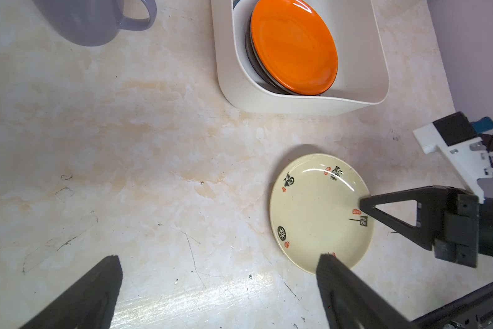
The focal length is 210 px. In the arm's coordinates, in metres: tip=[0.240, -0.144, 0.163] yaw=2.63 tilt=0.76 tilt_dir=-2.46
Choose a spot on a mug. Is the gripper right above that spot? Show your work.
Mug: pixel (78, 0)
Where the gripper would land: (169, 232)
Gap right in the picture ≈ -0.094 m
Gap up in the picture ≈ 0.187 m
Picture right, in the arm's axes = (cos(yaw), sin(yaw)) = (cos(2.63), sin(2.63)) = (-0.872, 0.490)
Picture up, in the arm's axes = (-sin(yaw), cos(yaw)) = (-0.490, -0.872)
Move = gap right × picture right + gap up × picture up = -0.094 × (-0.872, 0.490) + 0.187 × (-0.490, -0.872) = (-0.010, -0.209) m
Target = tip + move = (0.240, -0.144) + (-0.010, -0.209) = (0.230, -0.353) m
Distance to move = √((-0.010)² + (-0.209)²) = 0.209 m
Lined up (within 0.02 m)? 0.209 ≥ 0.02, so no
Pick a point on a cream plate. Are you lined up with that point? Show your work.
Cream plate: pixel (318, 220)
Where the gripper would land: (169, 232)
Gap right in the picture ≈ 0.219 m
Gap up in the picture ≈ 0.005 m
Picture right, in the arm's axes = (cos(yaw), sin(yaw)) = (cos(2.63), sin(2.63)) = (-0.872, 0.490)
Picture up, in the arm's axes = (-sin(yaw), cos(yaw)) = (-0.490, -0.872)
Move = gap right × picture right + gap up × picture up = 0.219 × (-0.872, 0.490) + 0.005 × (-0.490, -0.872) = (-0.193, 0.103) m
Target = tip + move = (0.240, -0.144) + (-0.193, 0.103) = (0.047, -0.041) m
Distance to move = √((-0.193)² + 0.103²) = 0.219 m
Lined up (within 0.02 m)? 0.219 ≥ 0.02, so no
